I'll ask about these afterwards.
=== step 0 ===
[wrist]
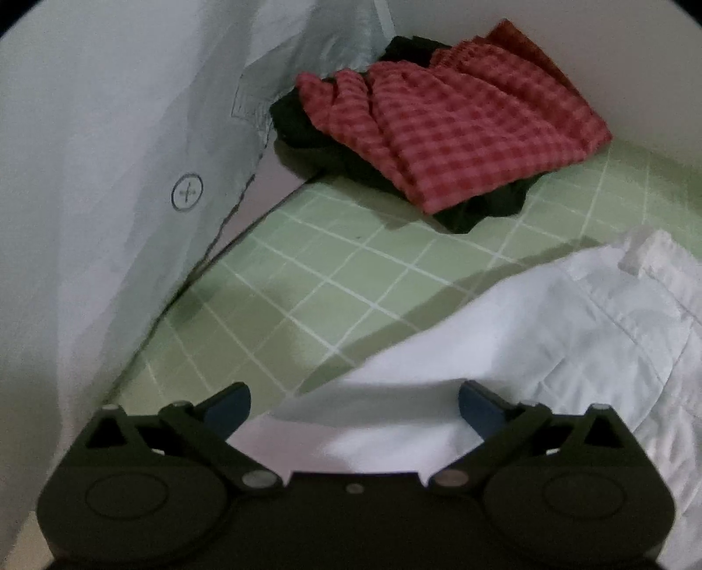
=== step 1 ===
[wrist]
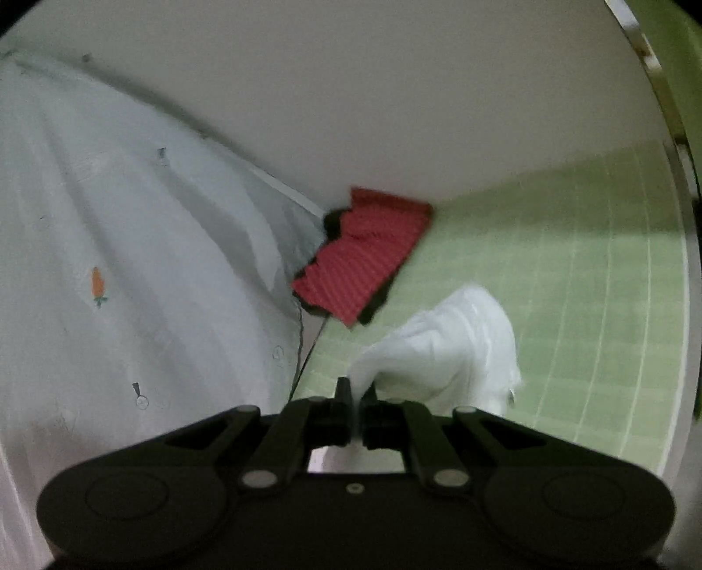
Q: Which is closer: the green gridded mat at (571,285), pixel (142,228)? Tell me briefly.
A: The green gridded mat at (571,285), it seems.
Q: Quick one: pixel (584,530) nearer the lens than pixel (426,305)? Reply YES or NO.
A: YES
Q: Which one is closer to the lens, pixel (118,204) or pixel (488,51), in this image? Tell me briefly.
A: Closer: pixel (488,51)
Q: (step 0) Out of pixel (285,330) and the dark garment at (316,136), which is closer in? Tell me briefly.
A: Pixel (285,330), it seems.
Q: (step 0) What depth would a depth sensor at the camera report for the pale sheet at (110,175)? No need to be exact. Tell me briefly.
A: About 17 cm.
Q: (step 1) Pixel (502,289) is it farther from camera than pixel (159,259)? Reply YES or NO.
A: NO
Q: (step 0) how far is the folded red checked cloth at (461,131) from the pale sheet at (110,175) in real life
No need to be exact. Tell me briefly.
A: Estimated: 26 cm.
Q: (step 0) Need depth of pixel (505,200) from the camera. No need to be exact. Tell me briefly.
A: The camera is 21 cm from pixel (505,200).
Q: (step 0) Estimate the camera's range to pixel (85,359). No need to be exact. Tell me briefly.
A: Roughly 20 cm from the viewpoint.
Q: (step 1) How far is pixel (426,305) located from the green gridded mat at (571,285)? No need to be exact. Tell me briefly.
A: It's about 21 cm.
